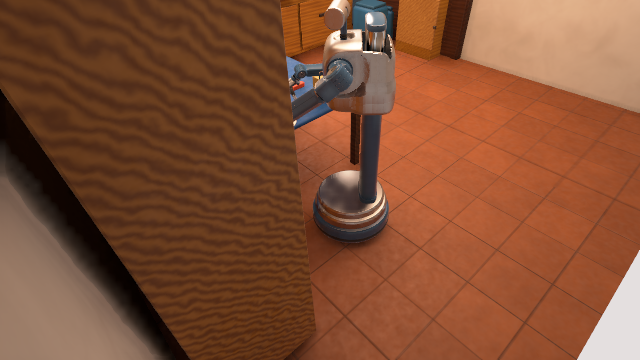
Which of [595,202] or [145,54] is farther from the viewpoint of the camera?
[595,202]

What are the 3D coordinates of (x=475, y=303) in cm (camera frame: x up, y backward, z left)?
(-81.7, -232.2, -102.9)

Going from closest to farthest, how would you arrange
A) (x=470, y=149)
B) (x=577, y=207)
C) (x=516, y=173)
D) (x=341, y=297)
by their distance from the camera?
(x=341, y=297) → (x=577, y=207) → (x=516, y=173) → (x=470, y=149)

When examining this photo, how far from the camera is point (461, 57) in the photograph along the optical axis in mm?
5209

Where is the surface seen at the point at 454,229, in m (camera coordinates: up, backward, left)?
(-0.395, -2.799, -1.072)

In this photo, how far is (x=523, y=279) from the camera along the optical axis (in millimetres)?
2439

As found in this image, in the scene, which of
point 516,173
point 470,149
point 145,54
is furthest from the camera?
point 470,149

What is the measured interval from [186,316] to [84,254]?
41.7 cm

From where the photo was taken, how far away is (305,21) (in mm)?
5234

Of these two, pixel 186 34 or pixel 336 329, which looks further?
pixel 336 329

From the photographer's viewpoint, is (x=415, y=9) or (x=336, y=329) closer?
(x=336, y=329)

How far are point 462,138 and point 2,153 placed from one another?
3.672 m

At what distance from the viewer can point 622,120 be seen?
383.2cm

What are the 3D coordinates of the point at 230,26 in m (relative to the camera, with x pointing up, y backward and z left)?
(0.392, -0.896, 0.228)

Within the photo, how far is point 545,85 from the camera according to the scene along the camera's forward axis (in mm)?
4497

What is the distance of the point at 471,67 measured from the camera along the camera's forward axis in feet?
16.359

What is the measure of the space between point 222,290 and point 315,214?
4.761 ft

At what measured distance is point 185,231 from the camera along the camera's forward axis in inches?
44.14

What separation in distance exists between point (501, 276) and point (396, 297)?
2.524ft

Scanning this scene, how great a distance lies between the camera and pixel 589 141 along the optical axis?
140.87 inches

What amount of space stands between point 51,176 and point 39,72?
111.0 cm

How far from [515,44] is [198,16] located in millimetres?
4880

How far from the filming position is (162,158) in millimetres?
946
